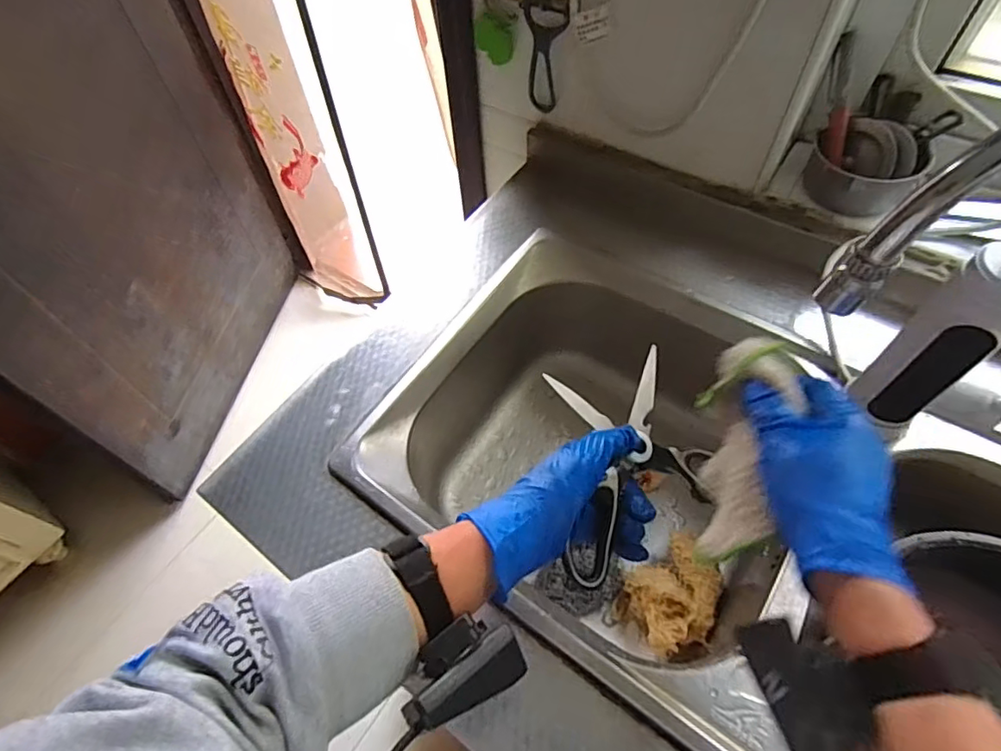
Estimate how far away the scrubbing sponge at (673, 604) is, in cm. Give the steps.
Edges: (639, 638), (718, 566)
Real span ≈ 11.6 cm
Span in pixels = √((718 - 639)² + (638 - 566)²) = 107 px
Focal length ≈ 550 px
Depth = focal length × real span / span in pixels = 550 × 11.6 / 107 = 59.6 cm
